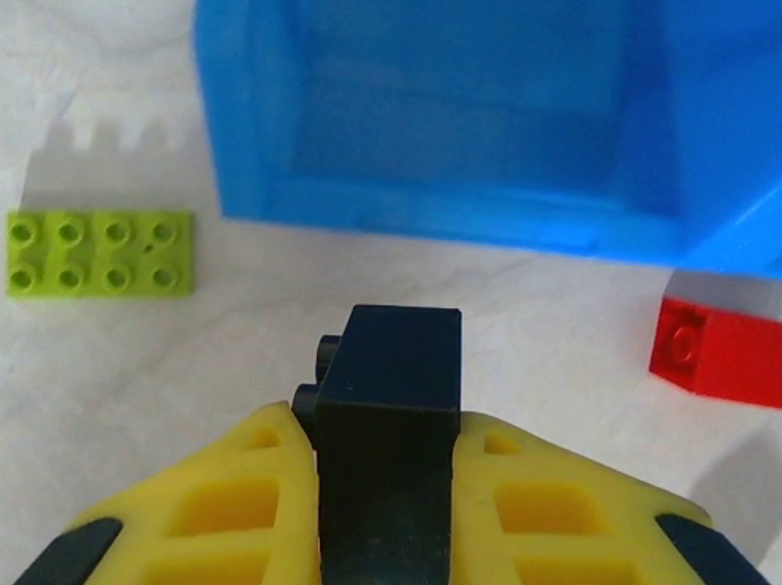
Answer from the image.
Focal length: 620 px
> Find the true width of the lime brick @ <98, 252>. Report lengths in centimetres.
~3.0 cm
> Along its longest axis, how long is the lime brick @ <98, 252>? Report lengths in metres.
~0.065 m
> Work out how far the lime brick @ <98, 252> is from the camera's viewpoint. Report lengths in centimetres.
~22.0 cm
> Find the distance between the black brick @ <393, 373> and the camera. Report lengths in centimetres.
~8.8 cm
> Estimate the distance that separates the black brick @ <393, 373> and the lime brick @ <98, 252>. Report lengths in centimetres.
~16.7 cm
